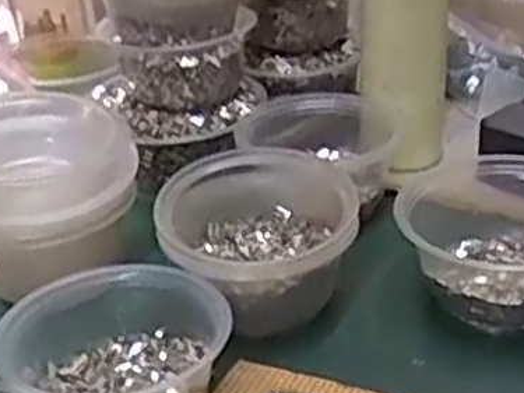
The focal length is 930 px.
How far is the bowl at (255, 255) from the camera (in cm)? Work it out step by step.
Endpoints: (154, 229), (358, 229)
True span ≈ 12.5 cm
Span in the image = 358 - 154 = 204 px
Distance = focal length × true span / span in the image = 930 × 12.5 / 204 = 57.0 cm
